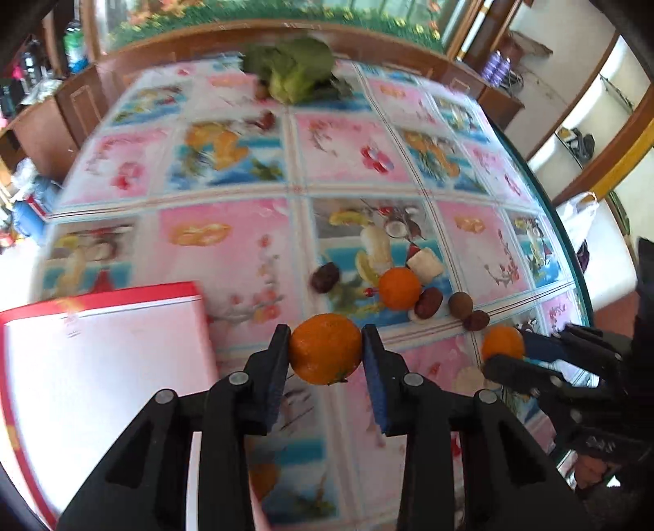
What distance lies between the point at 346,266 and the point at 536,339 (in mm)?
162

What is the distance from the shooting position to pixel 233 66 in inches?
12.86

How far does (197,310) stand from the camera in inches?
6.51

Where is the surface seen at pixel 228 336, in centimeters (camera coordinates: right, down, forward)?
(-6.9, 4.9, 16.7)

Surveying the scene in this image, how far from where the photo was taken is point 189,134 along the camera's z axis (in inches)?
9.52

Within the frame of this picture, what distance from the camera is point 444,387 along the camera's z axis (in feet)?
0.59

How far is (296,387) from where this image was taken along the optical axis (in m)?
0.16

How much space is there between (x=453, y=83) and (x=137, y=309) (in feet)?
5.32

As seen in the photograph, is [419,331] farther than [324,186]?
No

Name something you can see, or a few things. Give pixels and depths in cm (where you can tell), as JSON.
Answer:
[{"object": "table among dark red dates", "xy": [325, 277], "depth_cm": 18.7}, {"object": "round table", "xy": [245, 245], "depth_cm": 19.9}, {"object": "red-rimmed white box", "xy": [102, 368]}]

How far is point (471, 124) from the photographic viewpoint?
0.41m

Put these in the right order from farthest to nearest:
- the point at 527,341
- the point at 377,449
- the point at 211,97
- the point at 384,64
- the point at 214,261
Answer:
the point at 384,64, the point at 211,97, the point at 214,261, the point at 377,449, the point at 527,341

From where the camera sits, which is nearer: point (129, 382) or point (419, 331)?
point (129, 382)

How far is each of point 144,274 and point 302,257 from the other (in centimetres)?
13.7

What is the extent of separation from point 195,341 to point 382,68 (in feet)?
1.87

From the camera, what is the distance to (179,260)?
182 mm

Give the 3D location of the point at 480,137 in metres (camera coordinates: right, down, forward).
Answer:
(0.321, -0.274, 0.393)

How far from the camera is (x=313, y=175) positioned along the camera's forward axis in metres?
0.24
